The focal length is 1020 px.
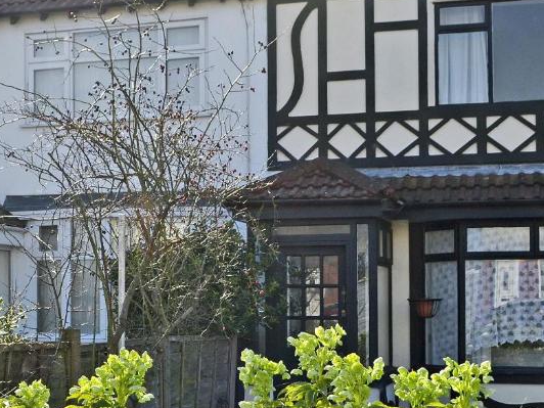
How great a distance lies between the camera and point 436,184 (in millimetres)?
11676

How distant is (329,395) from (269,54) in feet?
31.4

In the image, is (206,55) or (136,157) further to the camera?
(206,55)

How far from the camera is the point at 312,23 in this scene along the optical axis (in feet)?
43.2

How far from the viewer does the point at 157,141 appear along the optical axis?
807 cm

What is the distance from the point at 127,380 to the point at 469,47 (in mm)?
9058

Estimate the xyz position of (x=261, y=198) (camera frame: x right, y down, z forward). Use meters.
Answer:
(-0.12, -0.06, 11.63)

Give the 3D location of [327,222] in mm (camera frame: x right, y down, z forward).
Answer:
(642, 212, 11714)

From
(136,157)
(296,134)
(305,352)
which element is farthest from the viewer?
(296,134)

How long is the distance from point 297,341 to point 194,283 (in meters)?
5.63

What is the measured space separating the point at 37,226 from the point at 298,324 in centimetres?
409

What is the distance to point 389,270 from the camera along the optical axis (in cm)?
1230

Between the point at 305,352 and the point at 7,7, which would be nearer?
the point at 305,352

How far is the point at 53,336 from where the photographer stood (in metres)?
13.2

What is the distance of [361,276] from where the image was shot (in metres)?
11.6

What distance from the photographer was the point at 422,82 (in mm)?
12589

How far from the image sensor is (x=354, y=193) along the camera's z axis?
1139 cm

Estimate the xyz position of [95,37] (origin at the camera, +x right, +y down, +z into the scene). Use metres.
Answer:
(-2.35, -2.22, 13.97)

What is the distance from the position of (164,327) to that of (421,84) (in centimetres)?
549

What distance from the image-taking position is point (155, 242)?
7664 mm

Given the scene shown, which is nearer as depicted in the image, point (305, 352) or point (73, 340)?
point (305, 352)

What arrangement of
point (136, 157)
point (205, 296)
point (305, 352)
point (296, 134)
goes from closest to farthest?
point (305, 352), point (136, 157), point (205, 296), point (296, 134)

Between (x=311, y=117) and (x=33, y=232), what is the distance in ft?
13.4
